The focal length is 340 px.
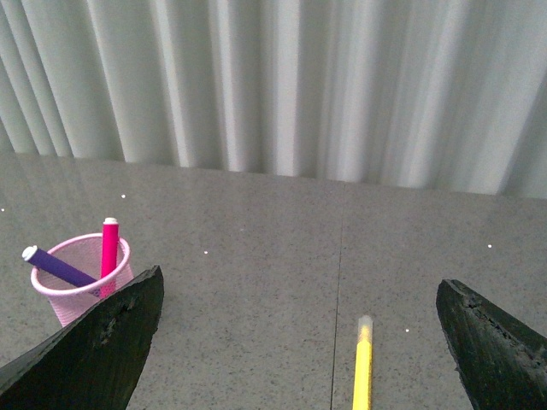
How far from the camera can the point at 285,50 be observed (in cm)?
59.1

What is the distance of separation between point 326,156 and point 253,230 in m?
0.26

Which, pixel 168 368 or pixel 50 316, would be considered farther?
pixel 50 316

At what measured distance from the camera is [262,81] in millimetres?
656

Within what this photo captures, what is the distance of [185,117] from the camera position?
0.69 m

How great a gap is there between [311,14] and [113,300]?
1.963ft

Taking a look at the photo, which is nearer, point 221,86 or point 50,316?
point 50,316

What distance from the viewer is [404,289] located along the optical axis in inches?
16.53

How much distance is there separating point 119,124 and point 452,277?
2.213 feet

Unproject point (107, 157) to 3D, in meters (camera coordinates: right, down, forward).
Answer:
(-0.393, -0.121, 0.801)

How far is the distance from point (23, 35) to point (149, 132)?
11.30 inches

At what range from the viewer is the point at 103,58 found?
63.9cm

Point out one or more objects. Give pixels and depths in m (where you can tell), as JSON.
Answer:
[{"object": "cup", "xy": [79, 286]}, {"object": "purple pen", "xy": [55, 266], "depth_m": 0.311}]

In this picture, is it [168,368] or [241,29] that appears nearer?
[168,368]

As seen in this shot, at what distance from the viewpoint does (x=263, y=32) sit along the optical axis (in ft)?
1.99

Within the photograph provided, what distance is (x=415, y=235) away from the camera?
0.52 meters

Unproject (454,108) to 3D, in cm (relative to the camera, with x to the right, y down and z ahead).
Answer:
(31.5, -17.6, 58.8)

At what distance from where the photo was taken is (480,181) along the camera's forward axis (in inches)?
24.87
